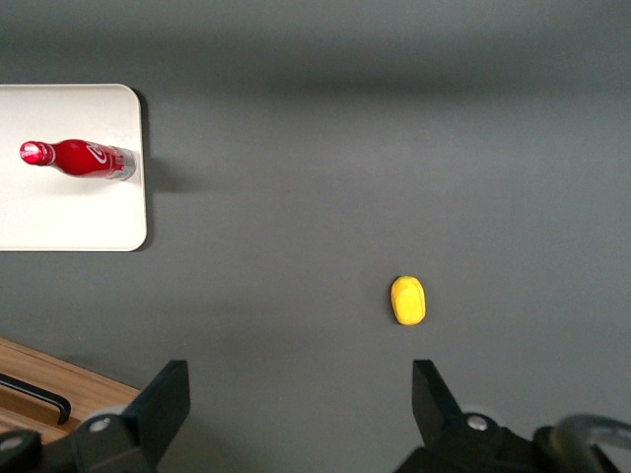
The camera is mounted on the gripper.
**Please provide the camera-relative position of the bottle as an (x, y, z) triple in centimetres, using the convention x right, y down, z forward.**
(-31.3, -10.3, 49.2)

